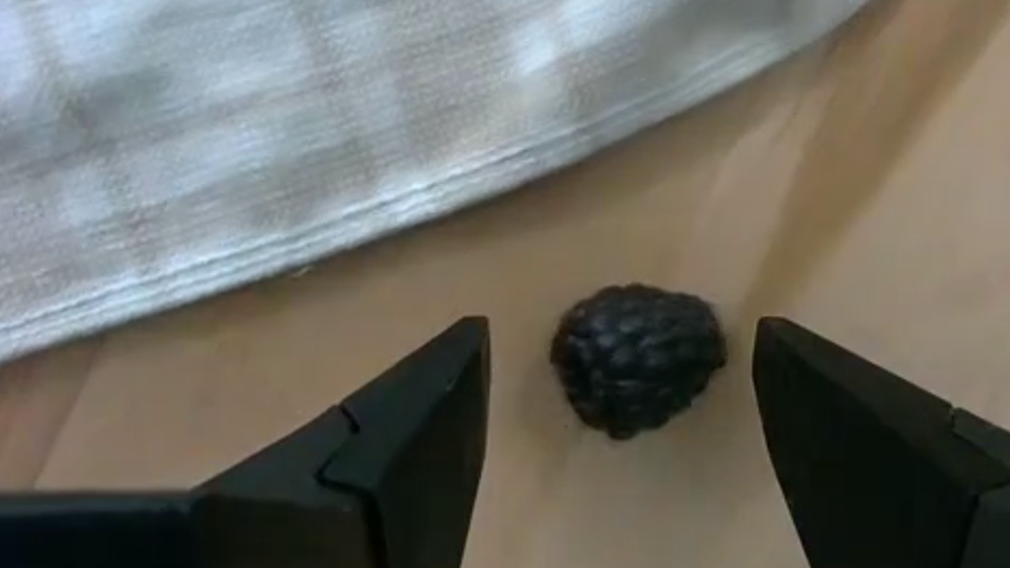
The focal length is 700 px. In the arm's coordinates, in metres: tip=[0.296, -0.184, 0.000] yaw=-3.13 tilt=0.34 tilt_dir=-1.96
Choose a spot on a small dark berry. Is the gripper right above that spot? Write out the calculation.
Small dark berry: at (638, 356)
Where the gripper would land: (635, 353)
Gap right in the picture ≈ 0.001 m
Gap up in the picture ≈ 0.000 m
Picture right, in the arm's axes = (cos(yaw), sin(yaw)) = (cos(-3.13), sin(-3.13)) = (-1.000, -0.012)
Picture up, in the arm's axes = (-sin(yaw), cos(yaw)) = (0.012, -1.000)
Move = gap right · picture right + gap up · picture up = 0.001 · (-1.000, -0.012) + 0.000 · (0.012, -1.000) = (-0.001, 0.000) m
Goal = tip + move = (0.296, -0.184) + (-0.001, 0.000) = (0.295, -0.184) m
Distance to move = √((-0.001)² + 0.000²) = 0.001 m
Lined up (within 0.02 m)? 0.001 < 0.02, so yes
